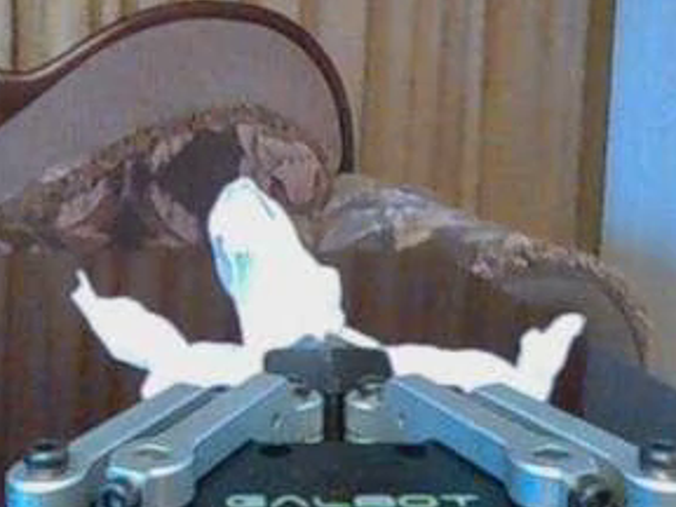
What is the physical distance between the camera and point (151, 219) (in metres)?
1.618

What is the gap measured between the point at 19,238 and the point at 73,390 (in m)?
1.186

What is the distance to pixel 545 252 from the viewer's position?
1.208m

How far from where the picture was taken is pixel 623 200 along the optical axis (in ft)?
7.478

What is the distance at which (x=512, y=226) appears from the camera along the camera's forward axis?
2.740 m

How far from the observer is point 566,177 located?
276.9cm

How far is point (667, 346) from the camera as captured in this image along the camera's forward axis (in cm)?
207.3

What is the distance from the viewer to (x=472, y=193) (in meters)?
2.678

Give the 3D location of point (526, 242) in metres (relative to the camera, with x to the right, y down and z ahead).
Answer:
(0.248, -0.016, 1.238)

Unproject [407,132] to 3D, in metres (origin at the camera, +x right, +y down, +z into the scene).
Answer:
(0.197, -0.351, 2.645)

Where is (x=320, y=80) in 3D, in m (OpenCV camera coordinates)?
(-0.038, -0.370, 1.943)

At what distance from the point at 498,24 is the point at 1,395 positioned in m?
2.393

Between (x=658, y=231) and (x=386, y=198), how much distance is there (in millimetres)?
802

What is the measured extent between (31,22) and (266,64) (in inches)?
29.41

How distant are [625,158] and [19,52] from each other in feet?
5.003

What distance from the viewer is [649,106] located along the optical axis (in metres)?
2.164

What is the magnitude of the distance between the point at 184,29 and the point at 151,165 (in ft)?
1.236

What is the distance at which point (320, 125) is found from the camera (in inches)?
76.06
